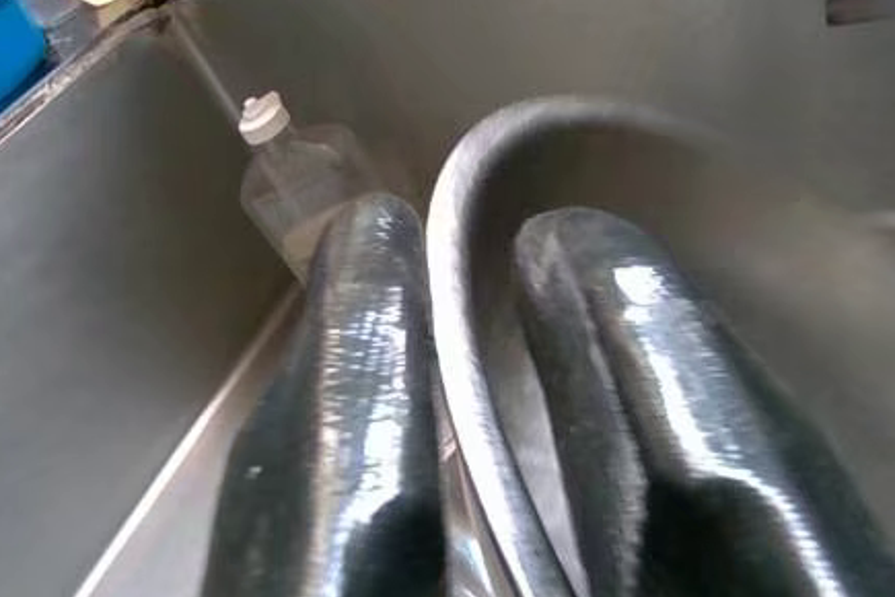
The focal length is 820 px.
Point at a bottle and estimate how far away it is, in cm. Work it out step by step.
Position in the image: (307, 173)
Endpoints: (253, 219), (327, 125)
Apparent size = sqrt((327 - 253)**2 + (219 - 125)**2) = 120 px
Physical size ~ 7.3 cm
Depth = focal length * physical size / apparent size = 820 * 7.3 / 120 = 49.9 cm
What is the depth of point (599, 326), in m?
0.073
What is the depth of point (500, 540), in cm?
8.1
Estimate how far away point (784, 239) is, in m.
0.201
